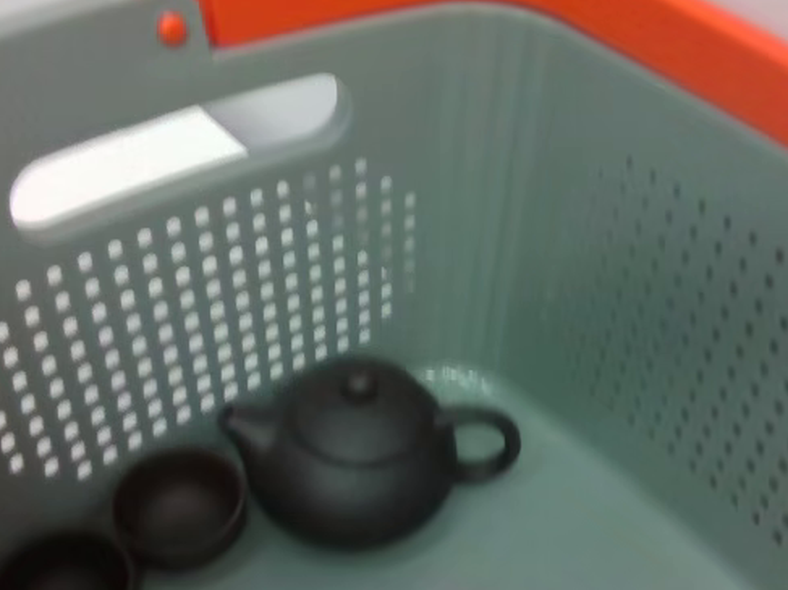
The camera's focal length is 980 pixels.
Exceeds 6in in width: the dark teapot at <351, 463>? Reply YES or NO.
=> NO.
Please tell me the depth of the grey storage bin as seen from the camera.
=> Around 15.7in.
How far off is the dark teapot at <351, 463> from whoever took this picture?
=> Around 14.0in.
